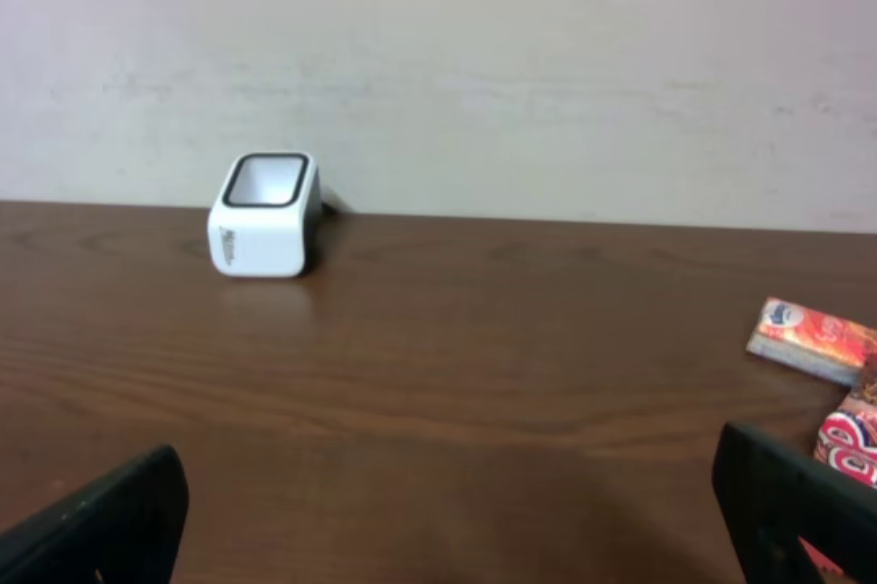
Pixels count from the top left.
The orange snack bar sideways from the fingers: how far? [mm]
262 millimeters to the right

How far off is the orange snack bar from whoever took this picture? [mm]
364 millimeters

